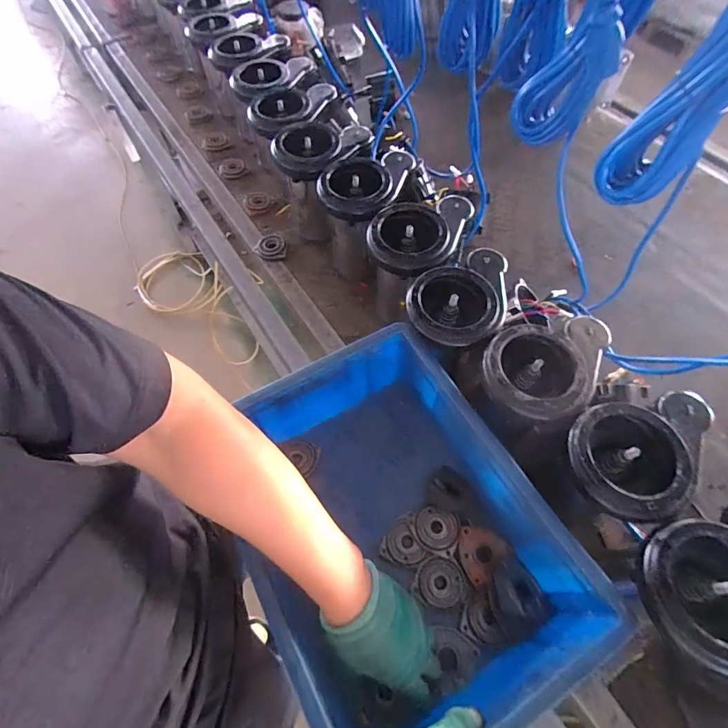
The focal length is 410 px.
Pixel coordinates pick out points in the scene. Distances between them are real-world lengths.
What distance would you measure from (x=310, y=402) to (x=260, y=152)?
0.704 m

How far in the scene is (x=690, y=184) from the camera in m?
0.845

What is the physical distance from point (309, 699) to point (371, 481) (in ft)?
0.853

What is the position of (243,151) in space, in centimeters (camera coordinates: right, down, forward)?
(-29.1, -51.3, 98.5)

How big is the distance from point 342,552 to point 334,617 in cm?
5.8

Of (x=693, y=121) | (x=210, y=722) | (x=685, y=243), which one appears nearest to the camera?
(x=693, y=121)

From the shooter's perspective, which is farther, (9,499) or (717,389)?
(717,389)

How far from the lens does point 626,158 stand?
0.382m

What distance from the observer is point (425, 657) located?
0.407m

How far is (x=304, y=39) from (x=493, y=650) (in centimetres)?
129.3

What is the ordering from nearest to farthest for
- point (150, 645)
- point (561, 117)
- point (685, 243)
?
point (150, 645) < point (561, 117) < point (685, 243)

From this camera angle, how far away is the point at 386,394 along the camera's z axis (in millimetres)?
640

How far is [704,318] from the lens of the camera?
750mm

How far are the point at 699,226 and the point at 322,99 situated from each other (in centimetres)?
83.4

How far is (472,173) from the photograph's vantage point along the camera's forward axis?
0.702 meters

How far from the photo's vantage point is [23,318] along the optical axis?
0.224 meters

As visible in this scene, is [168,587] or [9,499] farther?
[168,587]

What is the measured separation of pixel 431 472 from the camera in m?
0.565

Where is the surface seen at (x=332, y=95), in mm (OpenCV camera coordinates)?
(-58, -491, 745)

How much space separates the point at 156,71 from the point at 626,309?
1346 millimetres

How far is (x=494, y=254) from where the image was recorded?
563 mm

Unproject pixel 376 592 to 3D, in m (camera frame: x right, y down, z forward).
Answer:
(0.012, 0.229, 0.408)
